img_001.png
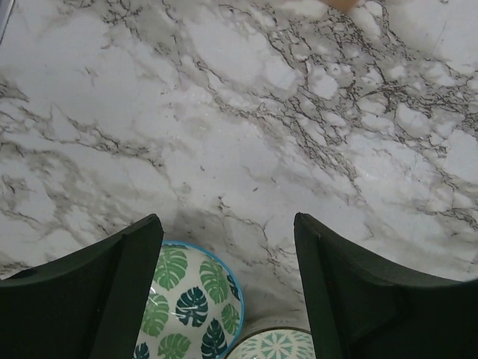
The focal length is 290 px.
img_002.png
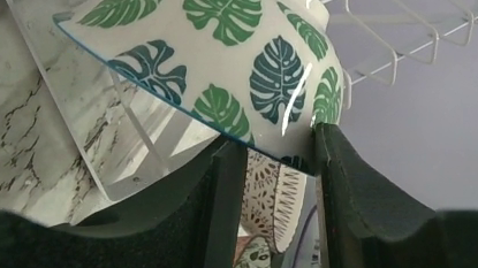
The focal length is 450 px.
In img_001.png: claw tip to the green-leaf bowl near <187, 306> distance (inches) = 7.3
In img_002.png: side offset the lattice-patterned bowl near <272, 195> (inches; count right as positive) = -0.6
